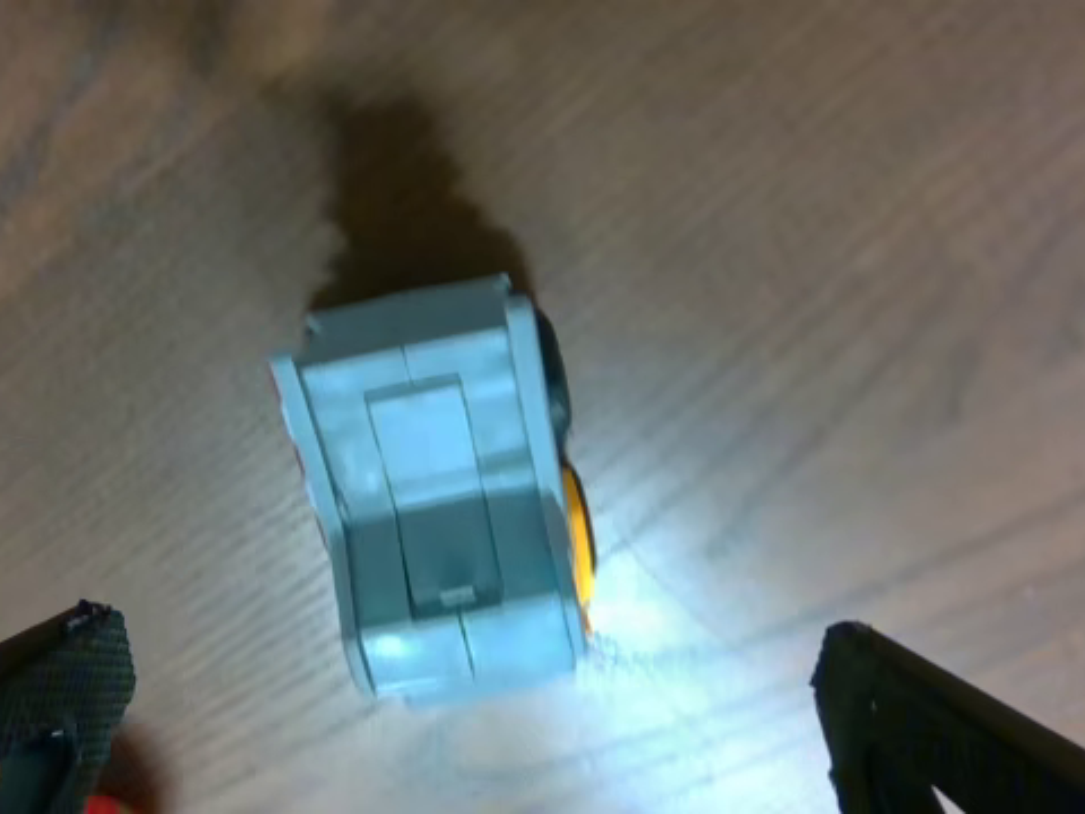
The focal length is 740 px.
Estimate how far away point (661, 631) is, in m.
0.232
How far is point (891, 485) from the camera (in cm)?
21.5
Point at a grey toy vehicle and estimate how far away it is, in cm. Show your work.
Location: (423, 385)
Opposite edges: (400, 295), (492, 687)
Apparent size = sqrt((492 - 400)^2 + (687 - 295)^2) = 403 px
Actual size ≈ 7.8 cm
Depth = focal length * actual size / apparent size = 740 * 7.8 / 403 = 14.3 cm
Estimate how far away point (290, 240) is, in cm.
18.0
